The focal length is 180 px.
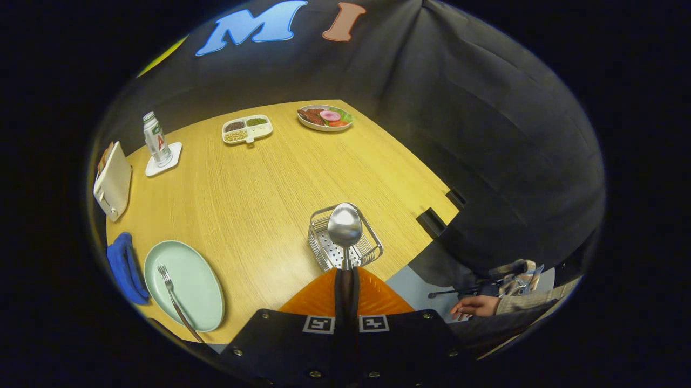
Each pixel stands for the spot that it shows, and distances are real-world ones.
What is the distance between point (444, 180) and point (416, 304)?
1057mm

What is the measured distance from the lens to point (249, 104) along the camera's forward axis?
0.591m

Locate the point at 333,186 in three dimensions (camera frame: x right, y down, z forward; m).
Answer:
(-0.037, -0.040, 0.413)

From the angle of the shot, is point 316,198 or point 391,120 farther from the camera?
point 391,120

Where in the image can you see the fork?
(174, 299)

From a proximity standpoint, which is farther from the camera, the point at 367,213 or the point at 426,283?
the point at 426,283

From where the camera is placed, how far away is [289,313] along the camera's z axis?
6.5 centimetres

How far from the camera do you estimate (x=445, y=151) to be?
0.747 metres

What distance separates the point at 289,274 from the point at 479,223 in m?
1.015

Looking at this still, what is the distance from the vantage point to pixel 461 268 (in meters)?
1.324

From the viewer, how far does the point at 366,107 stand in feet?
2.903

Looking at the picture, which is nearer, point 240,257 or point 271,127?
point 240,257

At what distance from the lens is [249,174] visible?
0.372 m

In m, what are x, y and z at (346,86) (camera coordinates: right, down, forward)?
(-0.017, -0.779, 0.838)

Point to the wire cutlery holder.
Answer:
(324, 245)

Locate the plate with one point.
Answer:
[197,270]

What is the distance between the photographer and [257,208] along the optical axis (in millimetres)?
323

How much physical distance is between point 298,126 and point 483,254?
4.403 ft

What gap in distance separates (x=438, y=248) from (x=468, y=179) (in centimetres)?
94.0

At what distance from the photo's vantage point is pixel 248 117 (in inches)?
20.27

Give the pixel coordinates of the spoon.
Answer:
(345, 229)
